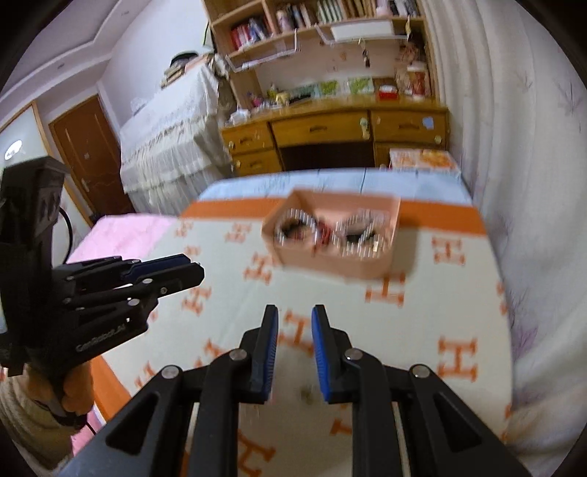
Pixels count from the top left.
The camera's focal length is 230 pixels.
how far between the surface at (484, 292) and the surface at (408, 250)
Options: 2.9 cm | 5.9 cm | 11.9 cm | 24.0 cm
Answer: 11.9 cm
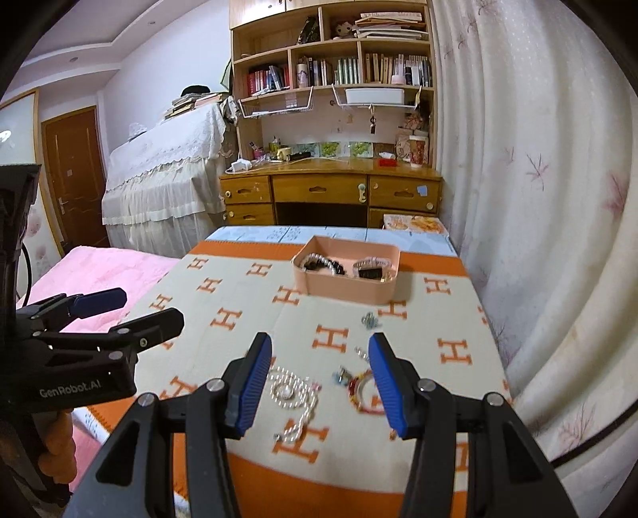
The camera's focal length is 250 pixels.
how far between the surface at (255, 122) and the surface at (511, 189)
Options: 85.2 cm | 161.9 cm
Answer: 161.9 cm
